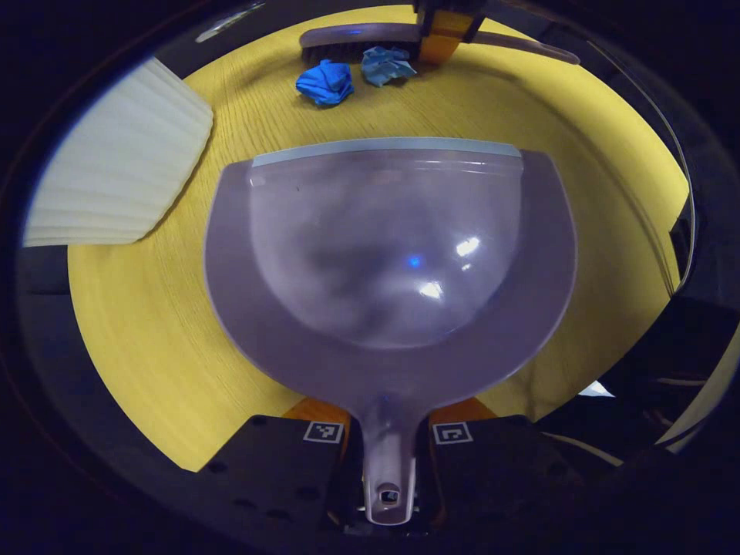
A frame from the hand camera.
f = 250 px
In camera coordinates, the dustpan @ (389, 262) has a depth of 14.7 cm.
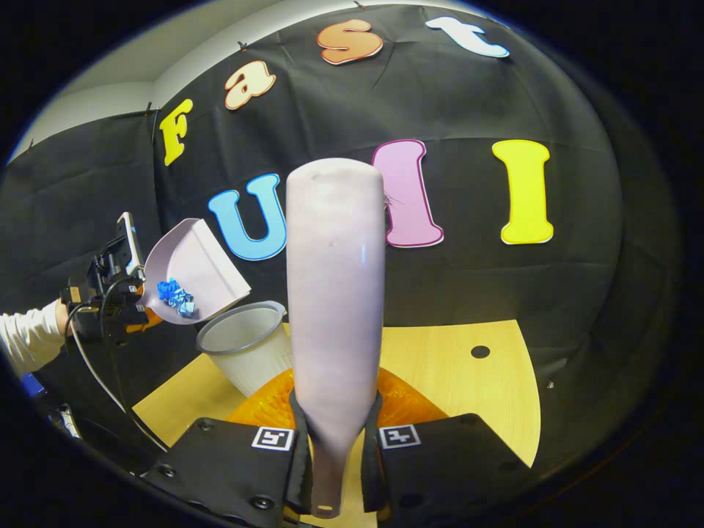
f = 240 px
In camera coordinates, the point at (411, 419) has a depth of 7.6 cm.
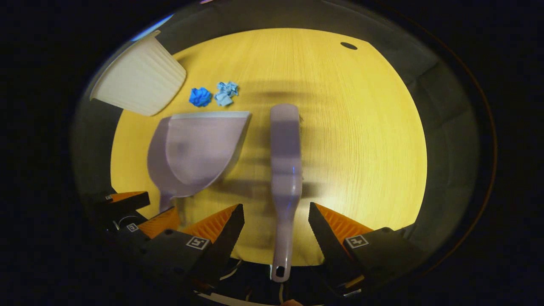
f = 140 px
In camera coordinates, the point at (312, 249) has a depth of 16.5 cm.
